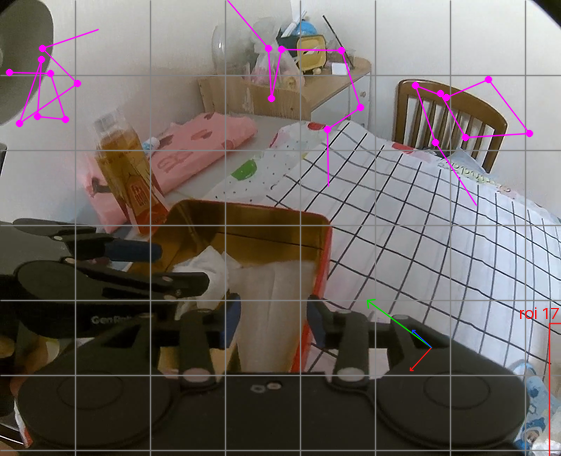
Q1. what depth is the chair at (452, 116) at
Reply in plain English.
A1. It's roughly 75.9 centimeters from the lens.

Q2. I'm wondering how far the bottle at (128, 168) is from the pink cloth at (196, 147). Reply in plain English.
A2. roughly 21.7 centimeters

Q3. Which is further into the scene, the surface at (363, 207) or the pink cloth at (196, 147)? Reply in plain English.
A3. Probably the pink cloth at (196, 147).

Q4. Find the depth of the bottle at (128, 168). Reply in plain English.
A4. Somewhere near 28.4 centimeters.

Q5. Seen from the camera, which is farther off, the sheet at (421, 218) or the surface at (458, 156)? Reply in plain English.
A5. That would be the surface at (458, 156).

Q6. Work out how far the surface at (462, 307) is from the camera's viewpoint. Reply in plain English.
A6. Roughly 22.8 centimeters from the viewpoint.

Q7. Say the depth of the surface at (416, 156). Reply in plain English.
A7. I'd say 42.2 centimeters.

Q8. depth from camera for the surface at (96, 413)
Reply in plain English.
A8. Maybe 3.5 centimeters.

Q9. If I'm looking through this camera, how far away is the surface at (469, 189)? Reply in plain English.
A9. The depth is 34.4 centimeters.

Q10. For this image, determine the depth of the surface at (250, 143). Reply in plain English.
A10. 49.4 centimeters from the camera.

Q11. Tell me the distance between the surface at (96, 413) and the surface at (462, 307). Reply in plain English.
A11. Just about 31.3 centimeters.

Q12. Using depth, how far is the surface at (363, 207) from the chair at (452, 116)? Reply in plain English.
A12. approx 82.8 centimeters

